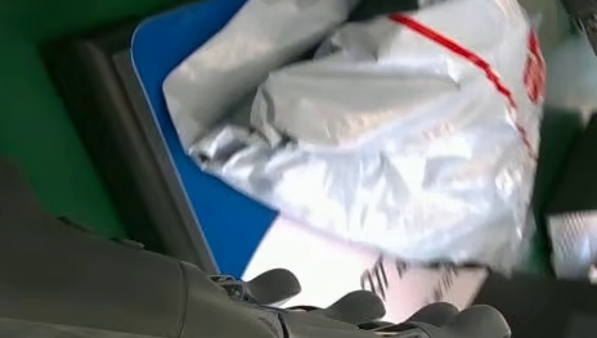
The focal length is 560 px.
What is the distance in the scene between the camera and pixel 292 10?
29.3 centimetres

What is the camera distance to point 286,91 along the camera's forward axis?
25.8 centimetres

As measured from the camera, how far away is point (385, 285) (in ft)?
1.314

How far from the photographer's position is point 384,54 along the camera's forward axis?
0.256m

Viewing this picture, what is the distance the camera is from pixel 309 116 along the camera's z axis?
25.8 centimetres
